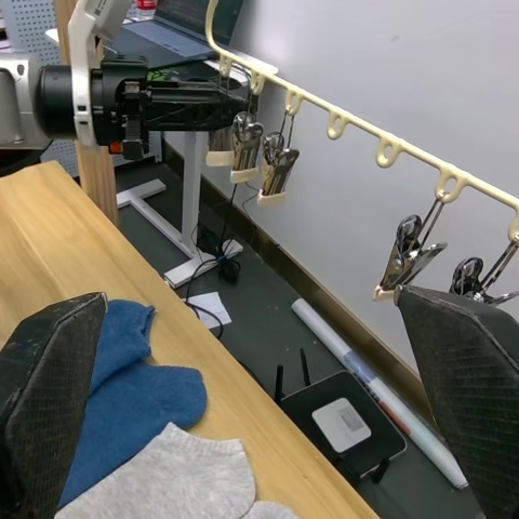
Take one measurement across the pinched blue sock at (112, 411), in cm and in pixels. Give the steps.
Physical size ≈ 7.1 cm
Edge pixels: (98, 388), (138, 452)
Size in pixels = √((138 - 98)² + (452 - 388)²) = 75 px
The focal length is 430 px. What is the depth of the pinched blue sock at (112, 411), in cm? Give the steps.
Depth = focal length · physical size / size in pixels = 430 · 7.1 / 75 = 40.7 cm
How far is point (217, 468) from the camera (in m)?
0.359
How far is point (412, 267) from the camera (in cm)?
27.0
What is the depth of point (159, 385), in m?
0.408
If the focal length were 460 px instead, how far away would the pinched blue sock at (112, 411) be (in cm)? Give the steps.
Depth = focal length · physical size / size in pixels = 460 · 7.1 / 75 = 43.5 cm
